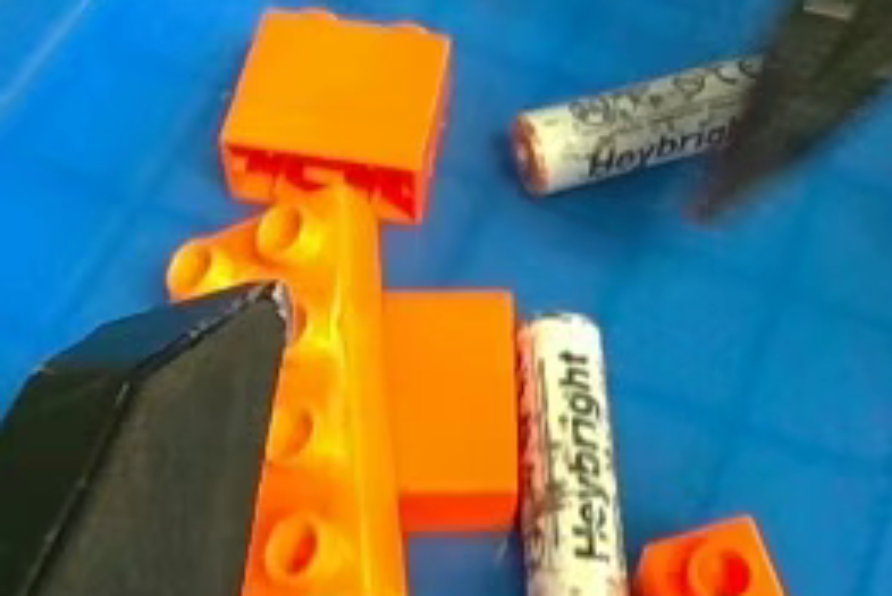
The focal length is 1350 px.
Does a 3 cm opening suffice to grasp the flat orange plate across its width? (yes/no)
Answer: yes
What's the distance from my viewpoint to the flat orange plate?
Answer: 17.2 cm
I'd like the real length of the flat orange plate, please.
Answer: 3.2 cm
